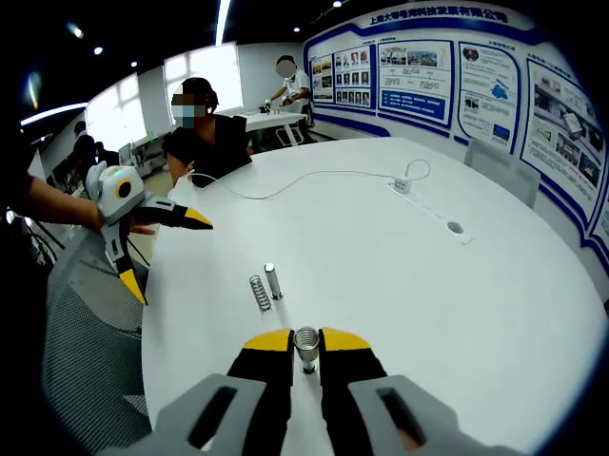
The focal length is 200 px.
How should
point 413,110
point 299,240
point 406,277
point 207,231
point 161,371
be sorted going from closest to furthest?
point 161,371, point 406,277, point 299,240, point 207,231, point 413,110

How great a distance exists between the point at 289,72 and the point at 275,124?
0.924 m

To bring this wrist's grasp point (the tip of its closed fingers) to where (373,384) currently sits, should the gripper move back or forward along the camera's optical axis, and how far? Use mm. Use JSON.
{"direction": "back", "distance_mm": 76}

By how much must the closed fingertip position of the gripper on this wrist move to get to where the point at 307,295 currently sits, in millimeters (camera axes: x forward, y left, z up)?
(125, 4, -16)

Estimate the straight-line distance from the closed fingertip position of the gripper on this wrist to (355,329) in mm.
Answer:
108

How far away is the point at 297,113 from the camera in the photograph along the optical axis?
87.36 inches

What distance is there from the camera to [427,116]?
66.47 inches

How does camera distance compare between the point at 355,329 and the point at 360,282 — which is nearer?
the point at 355,329

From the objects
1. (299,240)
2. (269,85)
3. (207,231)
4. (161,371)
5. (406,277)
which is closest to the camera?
(161,371)

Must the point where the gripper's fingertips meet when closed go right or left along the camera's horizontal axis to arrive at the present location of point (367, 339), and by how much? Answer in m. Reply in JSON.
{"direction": "right", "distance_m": 0.063}

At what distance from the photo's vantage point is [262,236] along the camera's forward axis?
347 mm

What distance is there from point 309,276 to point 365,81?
3.176 m

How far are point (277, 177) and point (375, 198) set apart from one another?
27.7 cm

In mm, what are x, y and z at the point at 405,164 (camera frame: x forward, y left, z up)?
(613, -342, 249)

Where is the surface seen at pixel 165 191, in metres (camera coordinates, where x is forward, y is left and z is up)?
(2.511, 2.236, 0.695)

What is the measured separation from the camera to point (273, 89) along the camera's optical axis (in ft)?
11.691

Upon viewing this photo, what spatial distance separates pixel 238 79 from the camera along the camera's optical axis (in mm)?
3140

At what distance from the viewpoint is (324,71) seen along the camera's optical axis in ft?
9.620

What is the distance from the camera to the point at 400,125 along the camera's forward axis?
2.143 m

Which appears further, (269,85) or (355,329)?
(269,85)

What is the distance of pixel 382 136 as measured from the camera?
2547 mm

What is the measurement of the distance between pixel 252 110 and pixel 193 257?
433.0 cm

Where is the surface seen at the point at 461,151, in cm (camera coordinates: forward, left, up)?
(150.6, -159.6, 88.1)

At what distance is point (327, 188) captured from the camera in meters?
0.474

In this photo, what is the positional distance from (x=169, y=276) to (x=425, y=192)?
60.0 centimetres

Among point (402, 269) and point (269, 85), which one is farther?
point (269, 85)

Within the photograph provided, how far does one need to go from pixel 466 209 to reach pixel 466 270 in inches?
9.28
